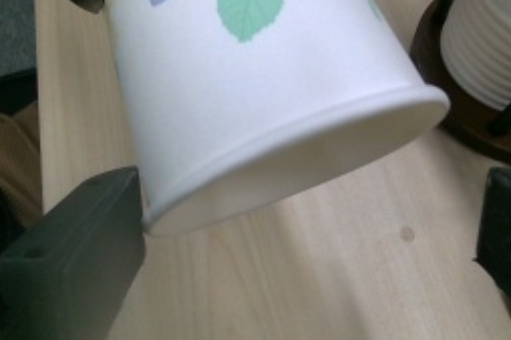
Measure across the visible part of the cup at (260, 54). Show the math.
Real span ≈ 5.2 cm
Edge pixels: (121, 80), (391, 30)
Span in pixels = sqrt((391 - 121)^2 + (80 - 30)^2) = 275 px
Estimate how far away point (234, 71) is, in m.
0.069
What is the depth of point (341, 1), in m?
0.077
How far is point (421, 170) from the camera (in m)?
0.195
